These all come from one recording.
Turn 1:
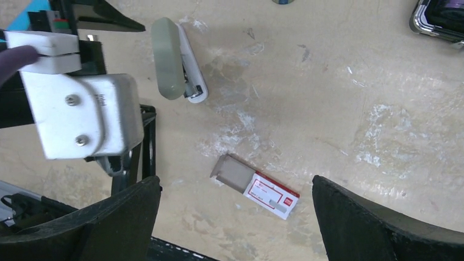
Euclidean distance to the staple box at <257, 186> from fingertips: 9 in
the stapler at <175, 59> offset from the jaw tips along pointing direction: 8 in
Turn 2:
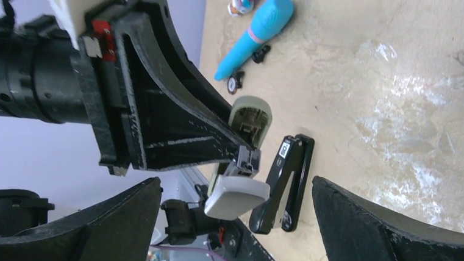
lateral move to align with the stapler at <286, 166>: Right by 3 in
